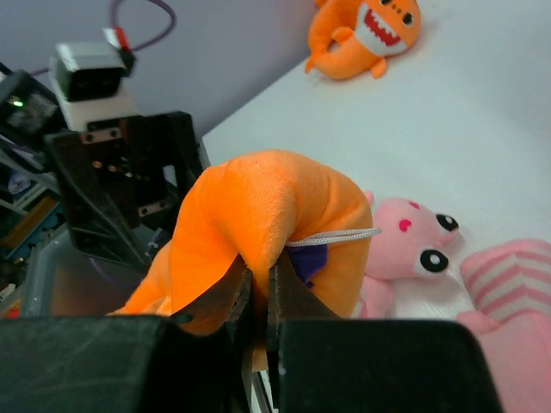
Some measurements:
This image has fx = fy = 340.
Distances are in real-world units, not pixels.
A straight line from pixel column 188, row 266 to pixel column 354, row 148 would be 0.481 metres long.
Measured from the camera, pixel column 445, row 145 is 0.502 metres away.
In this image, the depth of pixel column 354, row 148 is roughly 0.586 metres.
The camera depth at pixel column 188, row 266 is 0.157 metres.
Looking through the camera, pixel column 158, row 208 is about 0.323 metres away.
